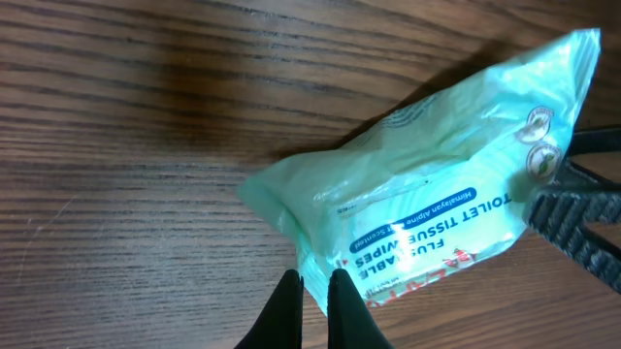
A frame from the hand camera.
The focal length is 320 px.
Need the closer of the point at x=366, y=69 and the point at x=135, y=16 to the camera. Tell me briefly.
The point at x=135, y=16, by the look of it.
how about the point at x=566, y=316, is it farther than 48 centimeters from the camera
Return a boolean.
false
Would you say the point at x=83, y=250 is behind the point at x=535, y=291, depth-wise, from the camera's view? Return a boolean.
false
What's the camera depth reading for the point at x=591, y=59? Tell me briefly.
It's roughly 10.7 centimeters from the lens.
